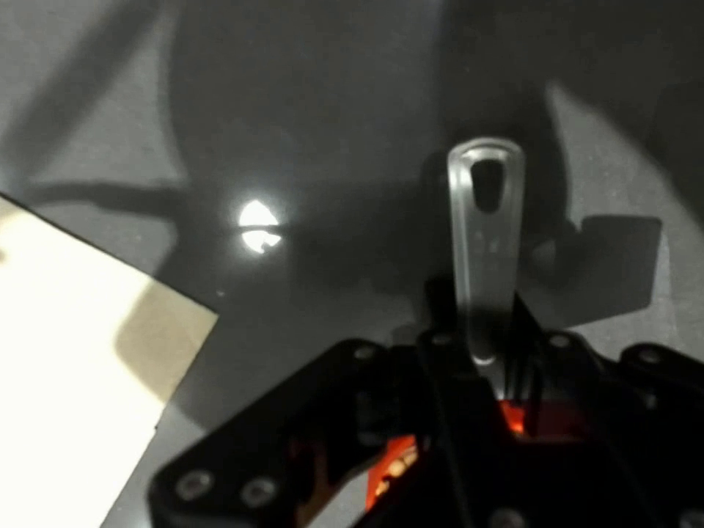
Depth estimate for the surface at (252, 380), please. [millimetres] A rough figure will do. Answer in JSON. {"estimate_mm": 178}
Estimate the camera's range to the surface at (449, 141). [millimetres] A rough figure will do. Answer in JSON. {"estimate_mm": 158}
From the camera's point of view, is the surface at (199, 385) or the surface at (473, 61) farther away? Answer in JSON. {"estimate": "surface at (199, 385)"}
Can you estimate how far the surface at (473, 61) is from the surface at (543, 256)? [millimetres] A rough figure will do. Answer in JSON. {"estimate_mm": 62}
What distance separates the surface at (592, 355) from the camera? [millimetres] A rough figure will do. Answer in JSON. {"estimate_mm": 123}
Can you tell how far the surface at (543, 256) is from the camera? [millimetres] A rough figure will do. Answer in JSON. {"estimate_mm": 166}
